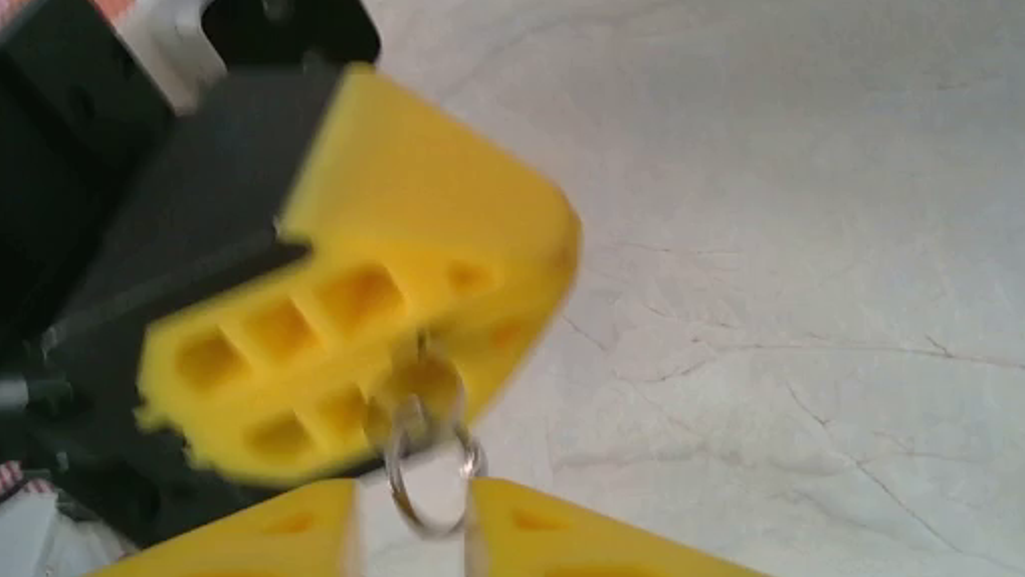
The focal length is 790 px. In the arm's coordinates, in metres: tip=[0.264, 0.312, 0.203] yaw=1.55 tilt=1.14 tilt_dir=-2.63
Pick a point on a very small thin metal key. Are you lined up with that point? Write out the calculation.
Very small thin metal key: at (425, 382)
Where the gripper would land if lowered straight down: (951, 555)
Error right in the picture: about -0.008 m
Error up in the picture: about 0.020 m
Picture right, in the arm's axes = (cos(yaw), sin(yaw)) = (cos(1.55), sin(1.55)) = (0.021, 1.000)
Picture up, in the arm's axes = (-sin(yaw), cos(yaw)) = (-1.000, 0.021)
Move = error right * picture right + error up * picture up = -0.008 * (0.021, 1.000) + 0.020 * (-1.000, 0.021) = (-0.020, -0.008) m
Goal = tip + move = (0.264, 0.312) + (-0.020, -0.008) = (0.244, 0.304) m
Length of the move = sqrt((-0.020)^2 + (-0.008)^2) = 0.022 m
Lined up (within 0.02 m)? 0.022 >= 0.02, so no
